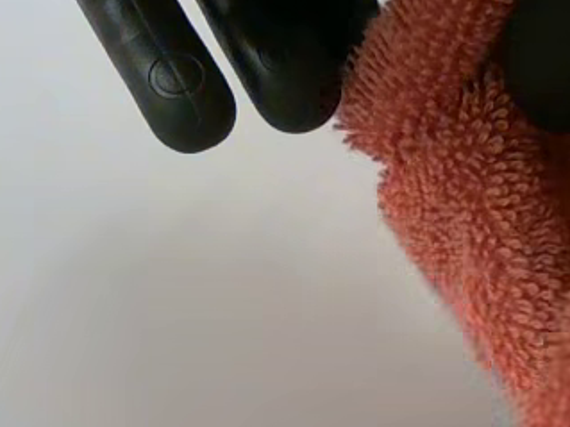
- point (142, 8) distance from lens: 12.7 cm
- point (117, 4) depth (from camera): 12.6 cm
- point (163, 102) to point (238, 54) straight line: 1.6 cm
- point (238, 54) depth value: 12.9 cm
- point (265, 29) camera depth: 12.7 cm
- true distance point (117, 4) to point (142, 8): 0.4 cm
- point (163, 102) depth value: 12.7 cm
